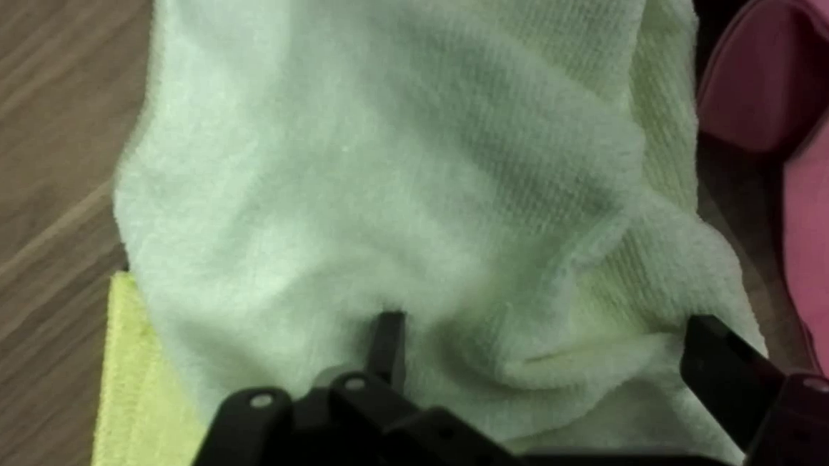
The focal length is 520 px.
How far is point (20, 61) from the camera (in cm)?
17.6
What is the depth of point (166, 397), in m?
0.190
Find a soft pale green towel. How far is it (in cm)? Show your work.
Position in the image: (414, 156)
Endpoints: (121, 229), (712, 229)
Size in pixels = 712 − 121 = 591 px
Real size ≈ 17.9 cm
Depth = focal length × real size / size in pixels = 520 × 17.9 / 591 = 15.7 cm
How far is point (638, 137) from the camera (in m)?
0.143
